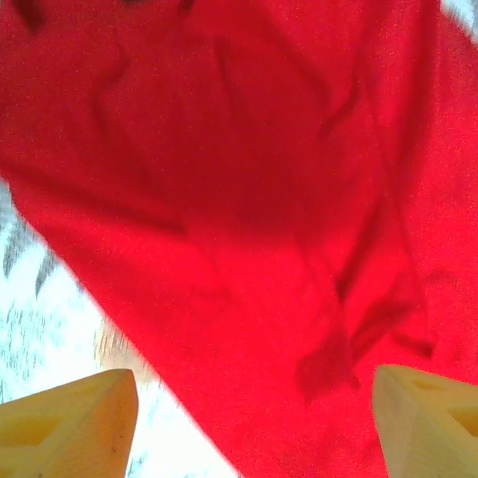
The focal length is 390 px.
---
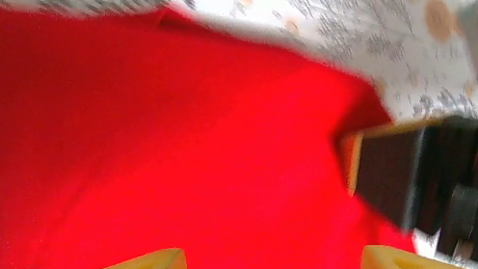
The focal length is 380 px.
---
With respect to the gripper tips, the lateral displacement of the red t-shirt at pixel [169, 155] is 5.2 centimetres to the left.
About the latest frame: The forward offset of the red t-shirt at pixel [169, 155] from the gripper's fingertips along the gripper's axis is 9.5 centimetres.
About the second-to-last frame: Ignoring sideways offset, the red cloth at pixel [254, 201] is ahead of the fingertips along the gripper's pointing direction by 11.5 centimetres.
